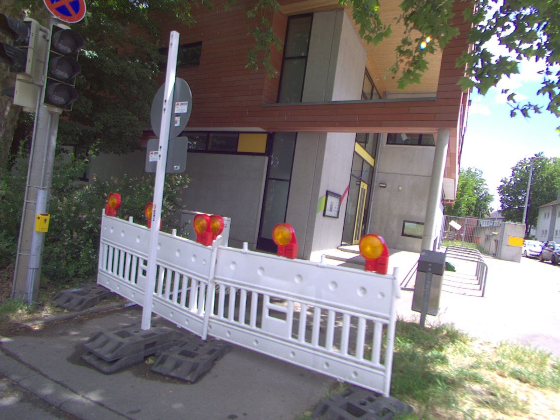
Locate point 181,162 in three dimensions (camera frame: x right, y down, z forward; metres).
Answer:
(-0.92, -0.42, 3.27)

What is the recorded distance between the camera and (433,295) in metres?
4.72

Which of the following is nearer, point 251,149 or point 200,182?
point 251,149

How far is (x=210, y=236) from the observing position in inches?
137

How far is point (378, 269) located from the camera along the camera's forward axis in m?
2.70

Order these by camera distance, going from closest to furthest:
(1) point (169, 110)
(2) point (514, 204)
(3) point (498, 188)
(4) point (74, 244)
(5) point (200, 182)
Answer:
(1) point (169, 110), (4) point (74, 244), (5) point (200, 182), (2) point (514, 204), (3) point (498, 188)

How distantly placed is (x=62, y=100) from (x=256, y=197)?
285 inches

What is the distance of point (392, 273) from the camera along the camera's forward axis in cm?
267

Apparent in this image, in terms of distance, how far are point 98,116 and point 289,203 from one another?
5379mm

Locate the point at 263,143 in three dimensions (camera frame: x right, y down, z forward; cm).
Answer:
(-53, -200, 1094)

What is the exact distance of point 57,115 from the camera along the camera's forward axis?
407cm

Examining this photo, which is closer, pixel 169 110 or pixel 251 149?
pixel 169 110

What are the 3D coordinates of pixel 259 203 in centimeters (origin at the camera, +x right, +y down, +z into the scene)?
(-63, -18, 1078)

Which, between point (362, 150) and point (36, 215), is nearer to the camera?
point (36, 215)

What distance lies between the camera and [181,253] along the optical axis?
3771mm

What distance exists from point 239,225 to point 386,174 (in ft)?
25.9

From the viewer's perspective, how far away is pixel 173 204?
238 inches

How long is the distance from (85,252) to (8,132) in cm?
367

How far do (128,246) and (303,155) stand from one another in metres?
6.83

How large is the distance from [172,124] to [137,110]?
21.2ft

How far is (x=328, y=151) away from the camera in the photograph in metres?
10.2

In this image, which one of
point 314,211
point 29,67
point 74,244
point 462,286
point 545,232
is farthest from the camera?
point 545,232

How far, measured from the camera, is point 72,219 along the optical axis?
4.87 metres
